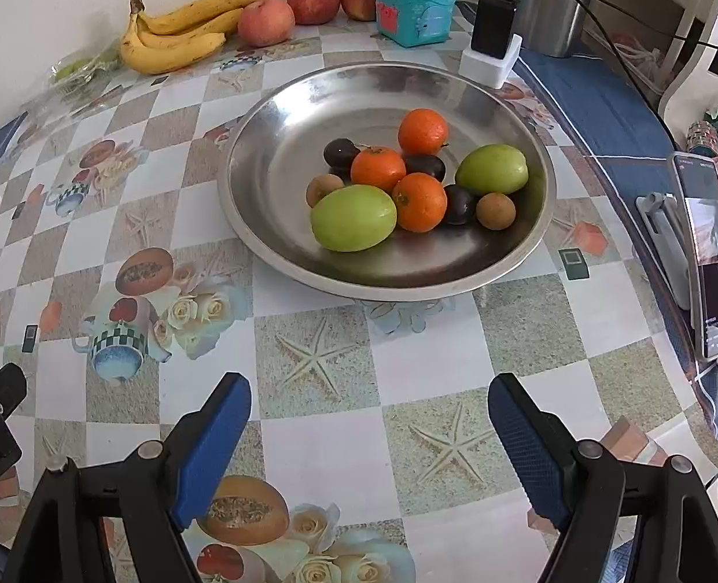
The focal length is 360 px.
| pixel x=549, y=331 camera depth (inches) | 7.8 |
| pixel x=667, y=321 z-depth (inches) | 7.6 |
| lens-to-pixel x=284, y=114 distance (inches) | 10.5 |
